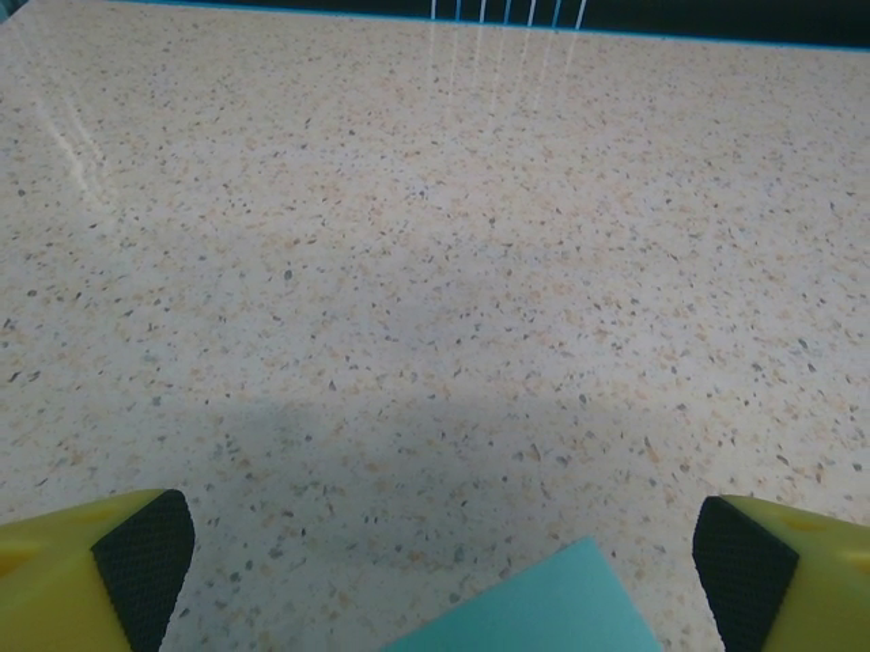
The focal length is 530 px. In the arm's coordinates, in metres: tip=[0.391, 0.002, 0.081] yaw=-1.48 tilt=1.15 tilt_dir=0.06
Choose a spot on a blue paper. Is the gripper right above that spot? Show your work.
Blue paper: pixel (563, 605)
Going straight down, the gripper lands at: (424, 605)
Error right in the image ≈ 0.040 m
Error up in the image ≈ 0.001 m
Image right, in the arm's axes = (cos(yaw), sin(yaw)) = (cos(-1.48), sin(-1.48)) = (0.091, -0.996)
Image up, in the arm's axes = (-sin(yaw), cos(yaw)) = (0.996, 0.091)
Move = error right × image right + error up × image up = 0.040 × (0.091, -0.996) + 0.001 × (0.996, 0.091) = (0.005, -0.040) m
Target = tip + move = (0.391, 0.002) + (0.005, -0.040) = (0.396, -0.038) m
Length of the move = √(0.005² + (-0.040)²) = 0.040 m
Lined up (within 0.02 m)? 0.040 ≥ 0.02, so no
